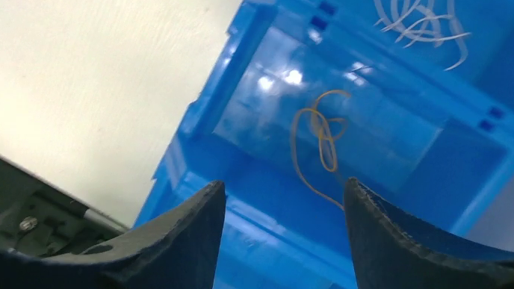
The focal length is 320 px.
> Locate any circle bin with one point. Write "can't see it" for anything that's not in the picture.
can't see it
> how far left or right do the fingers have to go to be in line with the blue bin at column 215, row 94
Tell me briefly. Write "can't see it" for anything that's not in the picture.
2.4 inches to the left, more or less.
